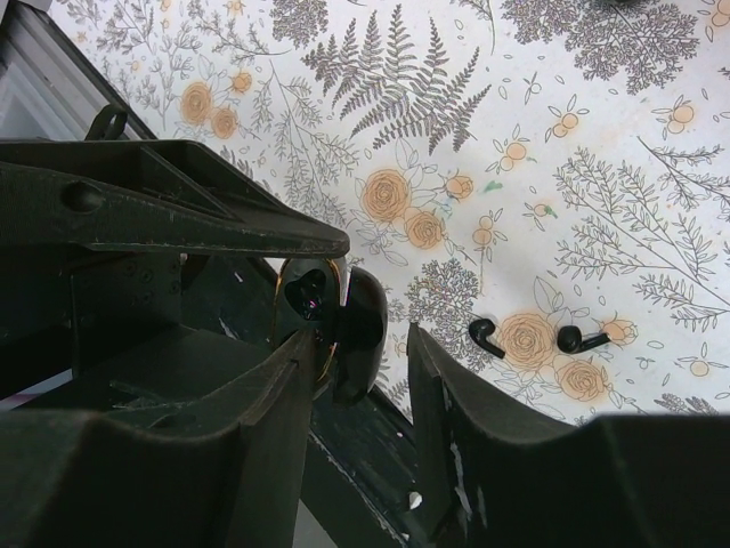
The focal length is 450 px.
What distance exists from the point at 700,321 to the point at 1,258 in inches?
13.10

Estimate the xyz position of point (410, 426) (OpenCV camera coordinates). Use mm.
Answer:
(35, 115, 349)

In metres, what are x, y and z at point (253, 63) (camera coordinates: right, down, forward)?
(-0.097, -0.188, 0.389)

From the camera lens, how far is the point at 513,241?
0.304 m

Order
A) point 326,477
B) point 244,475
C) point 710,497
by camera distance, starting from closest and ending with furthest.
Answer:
point 710,497 < point 244,475 < point 326,477

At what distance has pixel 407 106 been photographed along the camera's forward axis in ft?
1.086

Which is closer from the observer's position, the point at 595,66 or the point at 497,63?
the point at 595,66

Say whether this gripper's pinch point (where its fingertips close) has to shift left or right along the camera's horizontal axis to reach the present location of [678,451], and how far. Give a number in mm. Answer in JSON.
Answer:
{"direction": "right", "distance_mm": 24}

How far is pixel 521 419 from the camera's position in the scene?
73 mm

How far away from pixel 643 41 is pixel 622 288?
5.85 inches

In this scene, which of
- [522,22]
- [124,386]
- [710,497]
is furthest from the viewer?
[522,22]

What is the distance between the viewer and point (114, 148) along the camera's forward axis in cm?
14.7

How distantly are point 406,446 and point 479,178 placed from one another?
0.210 m

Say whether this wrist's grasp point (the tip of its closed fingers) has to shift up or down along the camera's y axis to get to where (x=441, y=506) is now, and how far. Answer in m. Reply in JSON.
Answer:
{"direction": "down", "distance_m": 0.022}

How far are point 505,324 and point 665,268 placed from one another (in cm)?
10.1

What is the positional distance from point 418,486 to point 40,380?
27.4 centimetres

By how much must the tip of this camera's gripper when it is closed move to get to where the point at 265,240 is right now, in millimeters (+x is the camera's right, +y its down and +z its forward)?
(-30, -31, -9)

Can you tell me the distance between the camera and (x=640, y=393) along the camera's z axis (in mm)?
277

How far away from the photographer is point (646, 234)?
10.66 inches

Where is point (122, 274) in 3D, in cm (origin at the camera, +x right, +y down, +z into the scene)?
(-9.3, -0.2, 17.0)

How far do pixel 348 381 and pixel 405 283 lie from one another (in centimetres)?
18.6

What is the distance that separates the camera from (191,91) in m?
0.422

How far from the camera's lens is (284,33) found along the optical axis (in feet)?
1.225

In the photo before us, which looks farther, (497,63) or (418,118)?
(418,118)

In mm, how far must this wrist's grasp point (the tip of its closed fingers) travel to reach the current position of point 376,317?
10

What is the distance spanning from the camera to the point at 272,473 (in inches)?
3.12

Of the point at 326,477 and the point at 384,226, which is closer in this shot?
the point at 384,226
